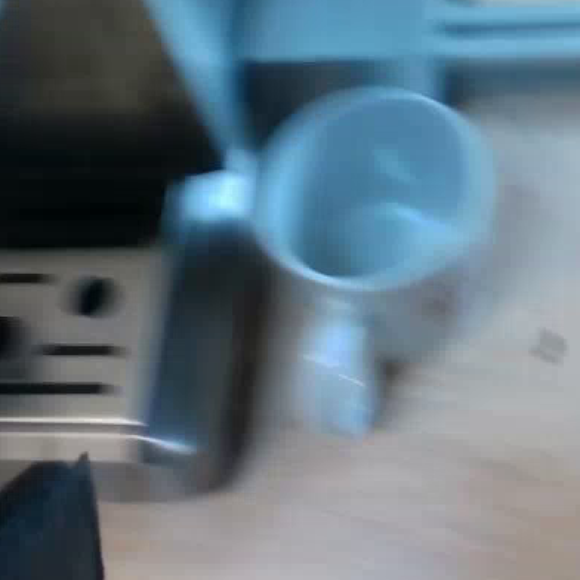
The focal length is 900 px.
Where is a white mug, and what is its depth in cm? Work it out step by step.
Location: (375, 196)
Edge pixels: (342, 93), (419, 357)
Size in pixels = √((419 - 342)² + (357 - 93)²) = 275 px
Physical size ≈ 11.5 cm
Distance from the camera = focal length × physical size / size in pixels = 900 × 11.5 / 275 = 37.6 cm
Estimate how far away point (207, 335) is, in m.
0.361
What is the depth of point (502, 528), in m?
0.364
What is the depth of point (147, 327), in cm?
36.1
